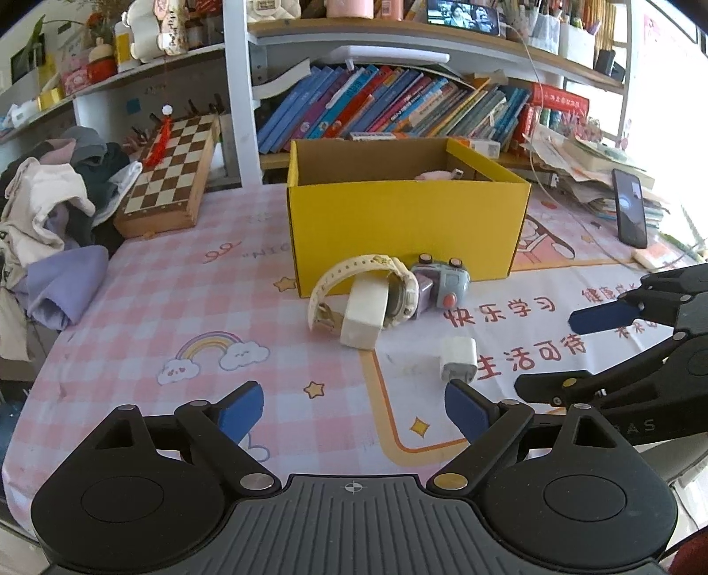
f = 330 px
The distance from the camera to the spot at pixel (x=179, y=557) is 0.036 m.
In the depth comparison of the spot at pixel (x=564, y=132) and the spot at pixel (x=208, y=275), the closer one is the spot at pixel (x=208, y=275).
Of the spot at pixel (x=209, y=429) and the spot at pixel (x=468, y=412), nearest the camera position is the spot at pixel (x=209, y=429).
